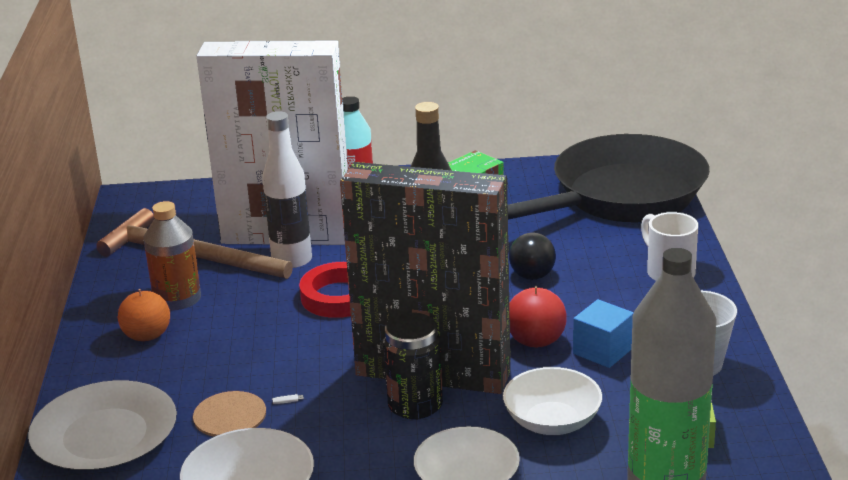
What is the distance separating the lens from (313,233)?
2169 mm

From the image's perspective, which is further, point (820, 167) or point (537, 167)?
point (820, 167)

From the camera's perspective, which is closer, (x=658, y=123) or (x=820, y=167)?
(x=820, y=167)

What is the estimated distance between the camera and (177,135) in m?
4.721

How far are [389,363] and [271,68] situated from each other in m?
0.513

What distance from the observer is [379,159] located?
4504mm

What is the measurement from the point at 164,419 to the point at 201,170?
2.764 metres

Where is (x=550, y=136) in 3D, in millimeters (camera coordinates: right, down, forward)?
(401, -328, 4592)

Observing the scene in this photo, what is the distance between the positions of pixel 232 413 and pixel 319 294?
0.857ft

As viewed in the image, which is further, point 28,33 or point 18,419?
point 28,33

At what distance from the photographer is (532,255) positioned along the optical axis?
6.634ft

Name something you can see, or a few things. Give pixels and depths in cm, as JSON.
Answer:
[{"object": "bottle", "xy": [172, 258], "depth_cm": 199.5}, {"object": "jar", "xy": [413, 365], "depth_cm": 174.3}]

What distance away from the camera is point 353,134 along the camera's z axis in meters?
2.216

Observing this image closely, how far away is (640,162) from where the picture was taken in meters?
2.353

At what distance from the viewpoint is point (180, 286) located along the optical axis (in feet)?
6.625

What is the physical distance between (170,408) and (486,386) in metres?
0.396

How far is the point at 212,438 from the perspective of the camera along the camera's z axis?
1.716m

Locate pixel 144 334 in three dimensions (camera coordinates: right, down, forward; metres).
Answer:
(-0.374, 0.127, 1.940)
